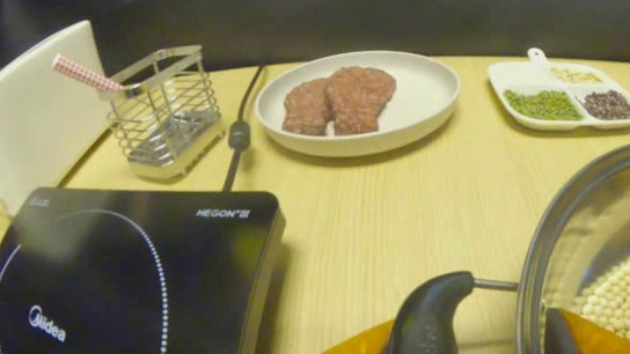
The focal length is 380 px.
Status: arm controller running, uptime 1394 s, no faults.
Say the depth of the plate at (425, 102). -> 36.3 cm
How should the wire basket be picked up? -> Grip it by its thin metal rim or wires and lift it straight up, keeping it level.
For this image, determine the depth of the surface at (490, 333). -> 16.4 cm
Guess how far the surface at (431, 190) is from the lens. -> 26.6 cm
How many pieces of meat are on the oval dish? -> Two pieces
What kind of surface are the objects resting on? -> They are on a light, yellowish wood-grain tabletop.
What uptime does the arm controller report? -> 1394 s
